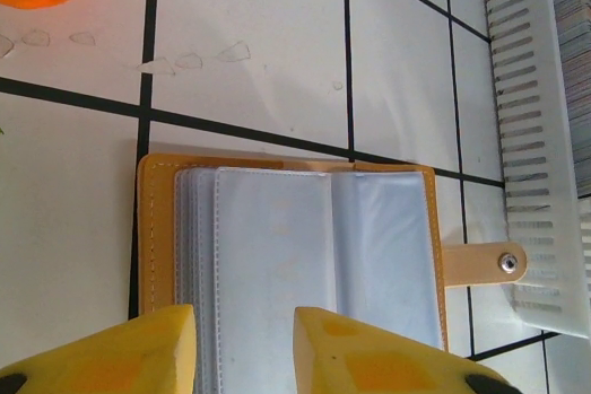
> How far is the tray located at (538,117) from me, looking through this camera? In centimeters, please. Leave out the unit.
27.1
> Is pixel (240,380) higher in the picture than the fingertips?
no
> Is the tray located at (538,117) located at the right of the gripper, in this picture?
yes
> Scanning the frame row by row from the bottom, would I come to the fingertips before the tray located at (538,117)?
yes
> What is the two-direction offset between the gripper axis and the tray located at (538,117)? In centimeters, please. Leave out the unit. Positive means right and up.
[18.2, -2.2]
